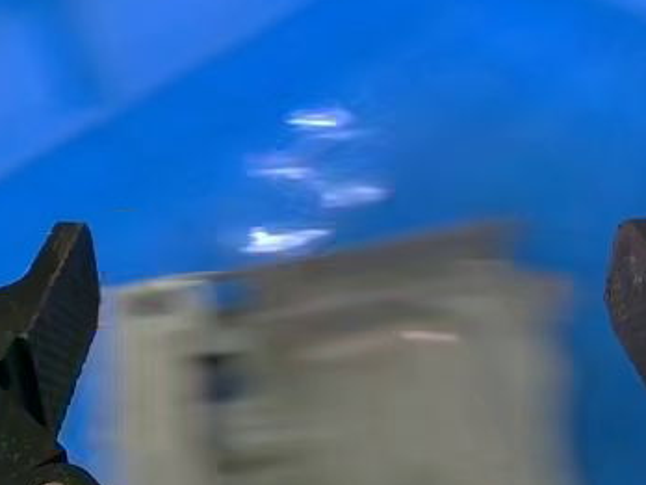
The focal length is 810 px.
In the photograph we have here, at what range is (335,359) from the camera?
0.224 metres

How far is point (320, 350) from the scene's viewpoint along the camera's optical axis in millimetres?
226

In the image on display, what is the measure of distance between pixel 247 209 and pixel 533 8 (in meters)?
0.149

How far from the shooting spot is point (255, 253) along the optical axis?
25.9cm

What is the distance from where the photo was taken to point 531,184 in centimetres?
26.9

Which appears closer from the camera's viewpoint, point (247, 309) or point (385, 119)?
point (247, 309)

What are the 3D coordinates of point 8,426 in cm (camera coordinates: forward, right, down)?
(9.8, -3.8, 2.2)

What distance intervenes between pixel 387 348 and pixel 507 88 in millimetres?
124

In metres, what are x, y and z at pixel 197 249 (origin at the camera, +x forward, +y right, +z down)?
(0.262, -0.041, 0.002)

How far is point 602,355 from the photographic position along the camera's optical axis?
227mm

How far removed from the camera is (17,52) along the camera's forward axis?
26.3cm

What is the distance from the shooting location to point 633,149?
27.6cm

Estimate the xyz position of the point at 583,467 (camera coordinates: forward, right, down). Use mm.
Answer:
(206, 64, 55)

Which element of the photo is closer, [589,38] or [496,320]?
[496,320]

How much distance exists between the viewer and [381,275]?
0.790 feet

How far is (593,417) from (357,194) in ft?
0.335

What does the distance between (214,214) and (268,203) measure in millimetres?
18

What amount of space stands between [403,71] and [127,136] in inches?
4.23

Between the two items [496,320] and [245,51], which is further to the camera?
[245,51]

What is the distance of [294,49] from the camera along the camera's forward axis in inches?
12.59
